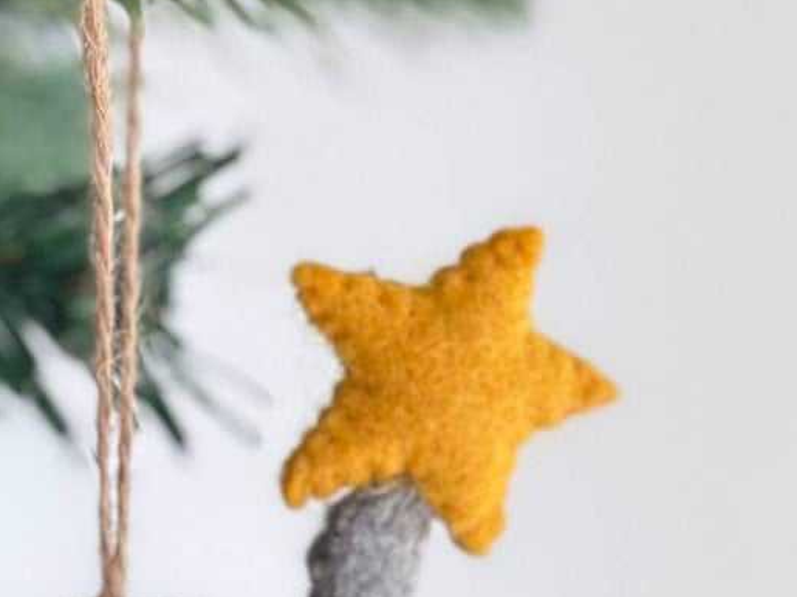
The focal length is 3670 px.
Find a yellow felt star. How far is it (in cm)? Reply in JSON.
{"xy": [437, 385], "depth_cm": 32.2}
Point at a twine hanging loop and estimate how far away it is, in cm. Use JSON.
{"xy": [99, 183], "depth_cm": 30.5}
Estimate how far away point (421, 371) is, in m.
0.322
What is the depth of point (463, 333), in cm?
32.2
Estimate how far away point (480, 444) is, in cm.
32.3
